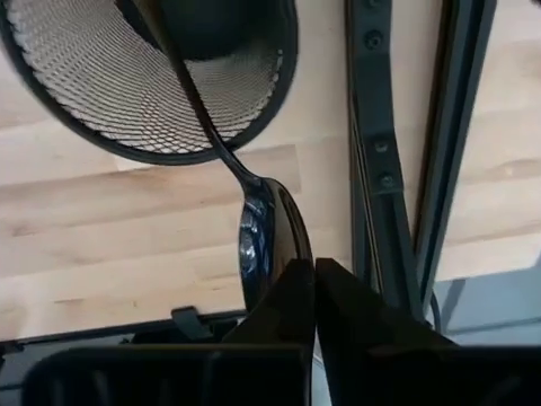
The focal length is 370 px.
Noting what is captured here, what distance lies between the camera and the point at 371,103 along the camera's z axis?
0.19m

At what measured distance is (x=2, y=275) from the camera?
1.094 feet

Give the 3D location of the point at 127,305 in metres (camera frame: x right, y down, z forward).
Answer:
(-0.142, 0.102, 0.368)

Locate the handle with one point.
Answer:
[196, 103]

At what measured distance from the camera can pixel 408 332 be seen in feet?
0.20

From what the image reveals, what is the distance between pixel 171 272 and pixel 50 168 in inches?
5.24

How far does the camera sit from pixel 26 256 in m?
0.32

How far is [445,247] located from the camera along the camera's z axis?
0.31 meters

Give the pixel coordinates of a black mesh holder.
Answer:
[95,79]

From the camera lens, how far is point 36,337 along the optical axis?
407 millimetres

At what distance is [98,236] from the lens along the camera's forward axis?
0.30 meters

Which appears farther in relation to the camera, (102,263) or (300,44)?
(102,263)

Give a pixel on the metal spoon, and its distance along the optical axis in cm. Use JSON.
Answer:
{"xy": [260, 230], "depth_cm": 12.7}

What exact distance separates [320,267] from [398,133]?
16.9 centimetres

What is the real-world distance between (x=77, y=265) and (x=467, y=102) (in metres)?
0.33

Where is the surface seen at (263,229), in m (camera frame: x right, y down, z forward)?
(-0.002, 0.009, 0.126)

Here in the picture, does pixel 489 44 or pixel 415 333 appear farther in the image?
pixel 489 44

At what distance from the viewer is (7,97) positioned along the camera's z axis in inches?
8.75

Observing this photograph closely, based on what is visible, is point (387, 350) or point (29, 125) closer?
point (387, 350)

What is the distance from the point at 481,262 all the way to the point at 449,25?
0.720 ft
